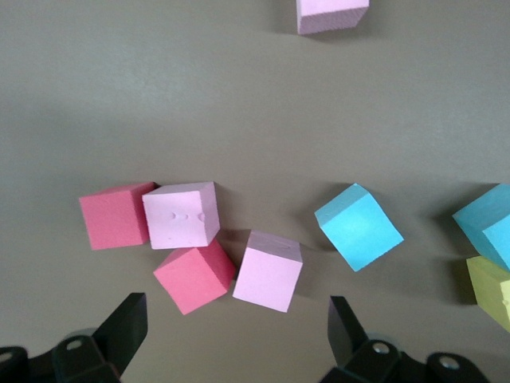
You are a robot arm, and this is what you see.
**How far should the jaws open to grab the light blue block located at (351, 219) in centimeters?**
5.8cm

**How far away from the viewer does the light blue block located at (351, 219) sit in centimeters?**
30.6cm

